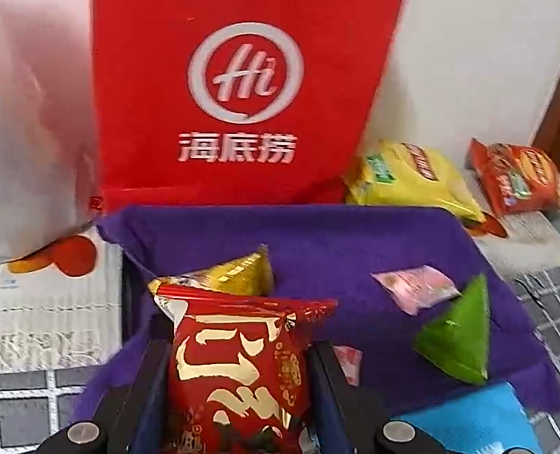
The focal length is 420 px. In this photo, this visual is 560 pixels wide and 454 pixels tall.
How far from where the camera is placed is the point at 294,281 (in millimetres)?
358

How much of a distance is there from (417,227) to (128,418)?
390 millimetres

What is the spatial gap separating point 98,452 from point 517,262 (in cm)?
50.5

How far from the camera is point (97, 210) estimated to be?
378 millimetres

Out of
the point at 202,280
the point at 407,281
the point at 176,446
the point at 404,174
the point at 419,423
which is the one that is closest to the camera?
the point at 176,446

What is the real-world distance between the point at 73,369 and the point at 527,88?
2.318 ft

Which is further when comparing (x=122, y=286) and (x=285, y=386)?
(x=122, y=286)

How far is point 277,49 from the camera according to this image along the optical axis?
0.295 meters

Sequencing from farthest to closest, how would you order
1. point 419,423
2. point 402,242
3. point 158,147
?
1. point 402,242
2. point 158,147
3. point 419,423

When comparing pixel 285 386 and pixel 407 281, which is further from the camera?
pixel 407 281

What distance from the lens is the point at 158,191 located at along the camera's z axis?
1.147 feet

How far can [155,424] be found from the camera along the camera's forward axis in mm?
83

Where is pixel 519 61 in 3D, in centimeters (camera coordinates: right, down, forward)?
(36.6, -25.1, 53.1)

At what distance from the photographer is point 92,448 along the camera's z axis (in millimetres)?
64

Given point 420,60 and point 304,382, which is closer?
point 304,382

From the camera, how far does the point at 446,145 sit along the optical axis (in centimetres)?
58.9

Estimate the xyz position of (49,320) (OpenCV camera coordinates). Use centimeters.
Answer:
(-17.3, 7.0, 28.0)

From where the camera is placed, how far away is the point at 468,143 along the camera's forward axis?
599 millimetres

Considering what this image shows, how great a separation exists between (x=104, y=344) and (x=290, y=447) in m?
0.230

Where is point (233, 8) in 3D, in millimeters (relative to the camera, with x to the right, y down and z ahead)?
(-29, -151, 263)

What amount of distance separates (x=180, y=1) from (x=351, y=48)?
0.134 metres

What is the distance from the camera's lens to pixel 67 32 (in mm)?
327

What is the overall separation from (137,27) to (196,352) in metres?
0.240
